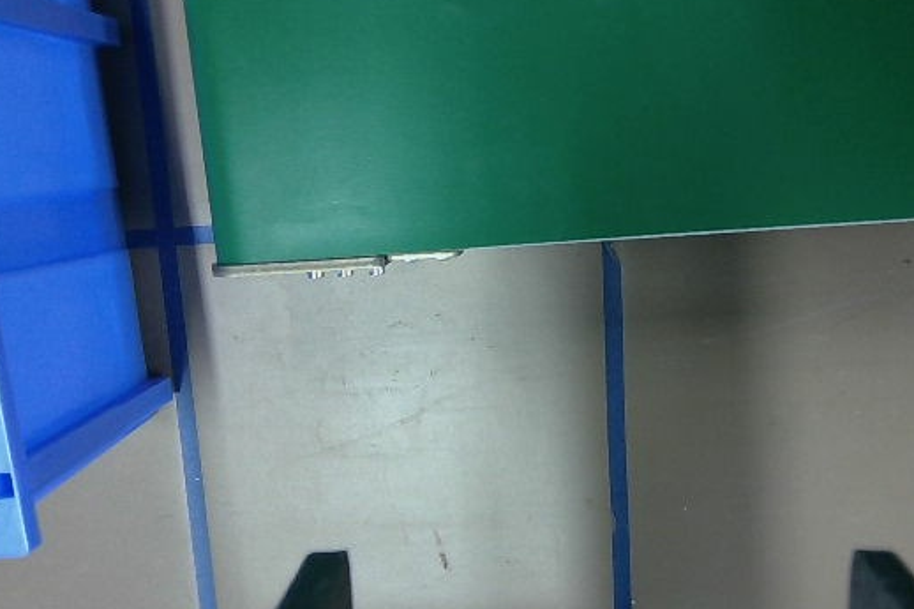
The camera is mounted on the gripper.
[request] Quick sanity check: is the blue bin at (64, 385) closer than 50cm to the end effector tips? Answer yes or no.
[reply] yes
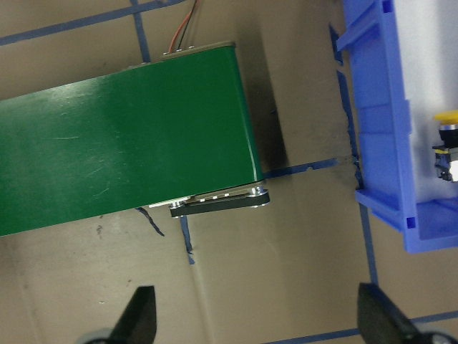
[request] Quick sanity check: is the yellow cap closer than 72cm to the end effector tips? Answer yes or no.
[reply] yes
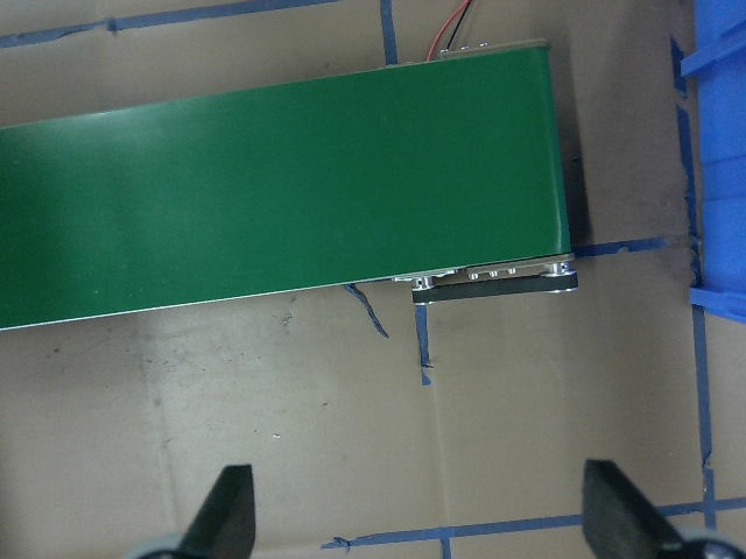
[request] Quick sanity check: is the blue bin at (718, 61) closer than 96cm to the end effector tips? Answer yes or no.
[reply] yes
